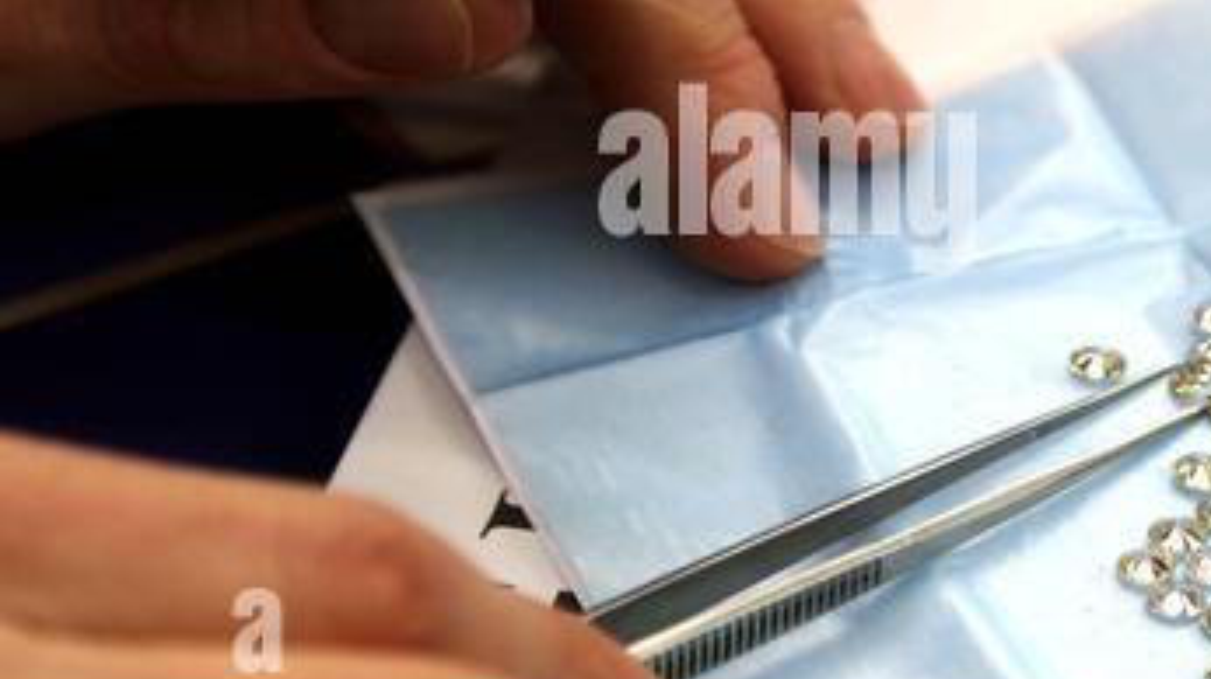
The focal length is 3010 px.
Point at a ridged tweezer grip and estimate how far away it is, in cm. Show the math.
Position in the image: (764, 624)
Endpoints: (656, 673), (883, 568)
Size in pixels = sqrt((883 - 656)^2 + (673 - 568)^2) = 250 px
Physical size ≈ 2.3 cm
Distance from the camera = focal length * physical size / size in pixels = 3010 * 2.3 / 250 = 27.7 cm
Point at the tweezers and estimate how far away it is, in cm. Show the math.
Position in the image: (799, 596)
Endpoints: (631, 645), (1198, 407)
Size in pixels = sqrt((1198 - 631)^2 + (645 - 407)^2) = 615 px
Physical size ≈ 5.6 cm
Distance from the camera = focal length * physical size / size in pixels = 3010 * 5.6 / 615 = 27.4 cm
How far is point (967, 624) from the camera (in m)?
0.283
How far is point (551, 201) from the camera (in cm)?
32.9
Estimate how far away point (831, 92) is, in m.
0.331
